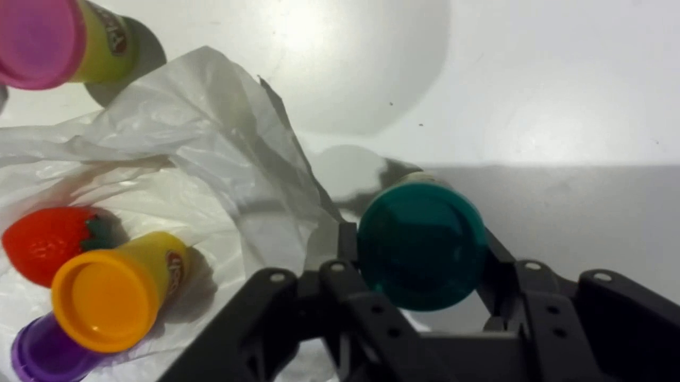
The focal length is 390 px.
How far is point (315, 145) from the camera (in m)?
0.219
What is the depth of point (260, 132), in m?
0.187
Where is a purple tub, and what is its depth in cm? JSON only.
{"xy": [61, 347], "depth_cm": 21.9}
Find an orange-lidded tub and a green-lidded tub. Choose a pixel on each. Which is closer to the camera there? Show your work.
Orange-lidded tub: at (105, 297), depth ≈ 19.5 cm
Green-lidded tub: at (422, 246), depth ≈ 15.2 cm
Depths: 15.2 < 19.5
Answer: green-lidded tub
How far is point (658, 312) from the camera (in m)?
0.101
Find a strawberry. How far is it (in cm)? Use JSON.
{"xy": [48, 242], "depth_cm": 20.6}
